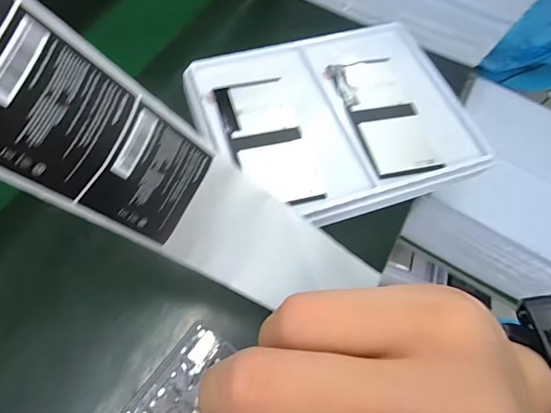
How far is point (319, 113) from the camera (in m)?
0.48
